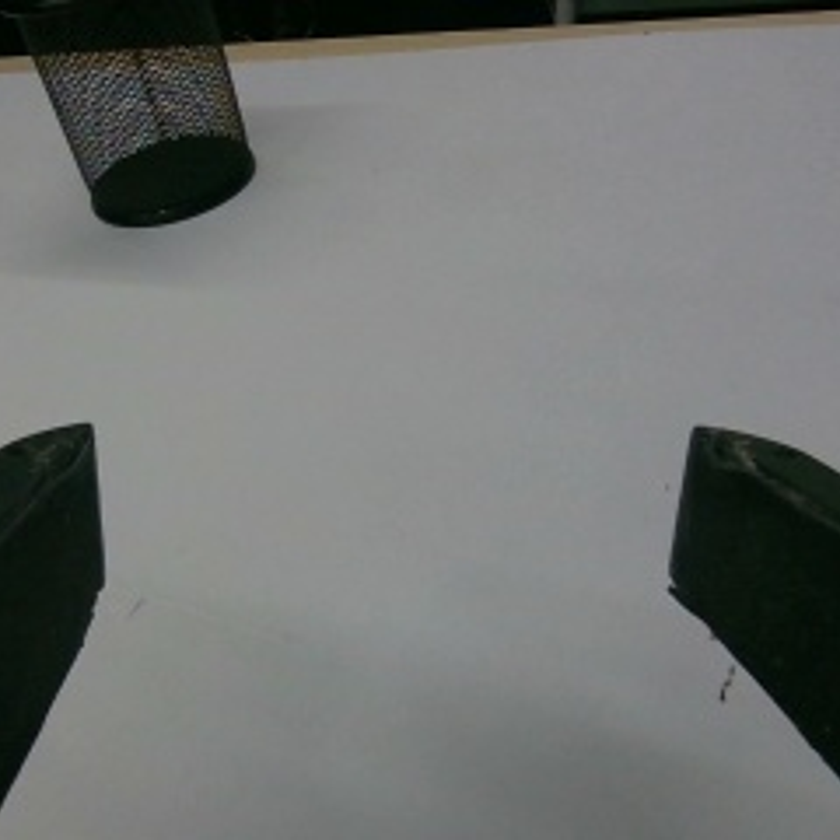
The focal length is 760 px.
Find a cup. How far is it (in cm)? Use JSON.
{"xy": [127, 54], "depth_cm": 29.9}
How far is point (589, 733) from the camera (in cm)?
15.2
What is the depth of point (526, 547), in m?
0.186
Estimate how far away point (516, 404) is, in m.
0.223
